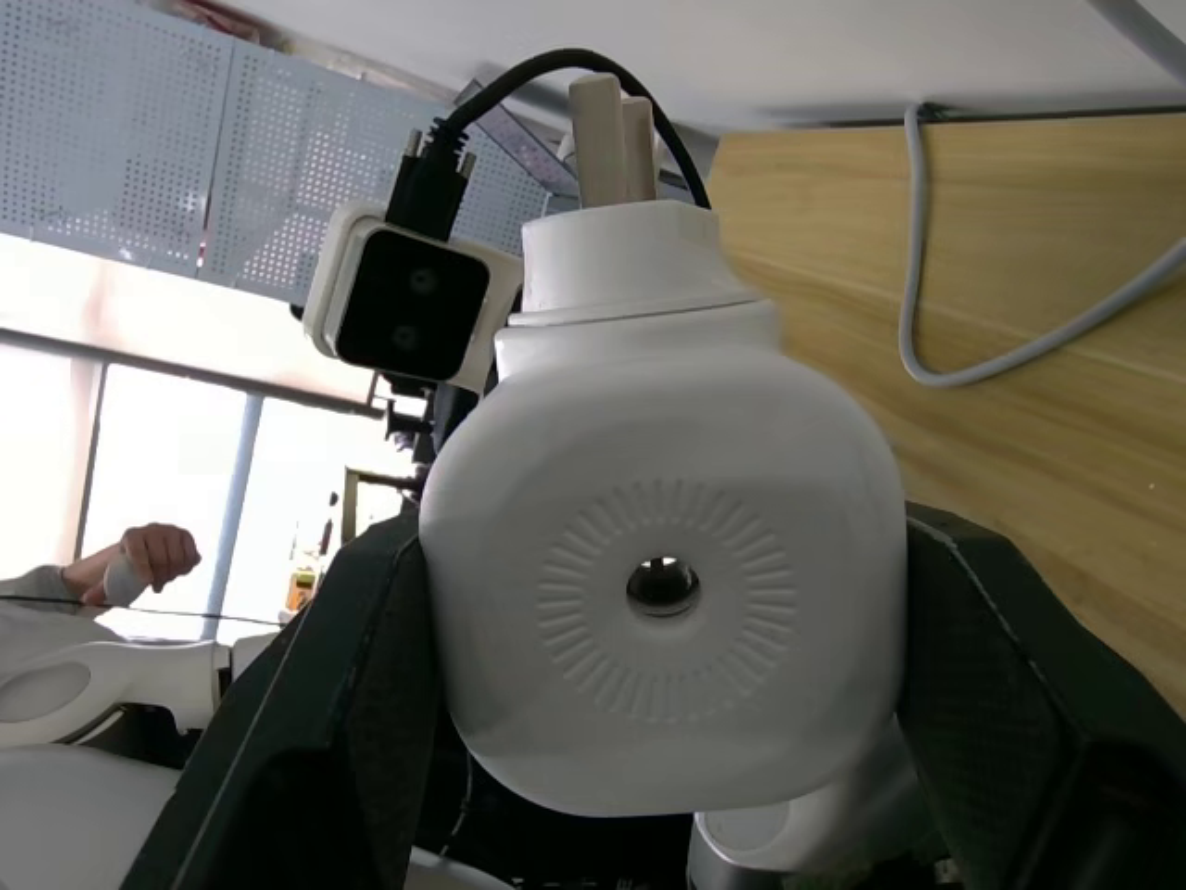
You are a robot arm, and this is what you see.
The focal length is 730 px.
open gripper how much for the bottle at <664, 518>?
2.2in
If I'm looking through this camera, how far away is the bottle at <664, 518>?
3.2in
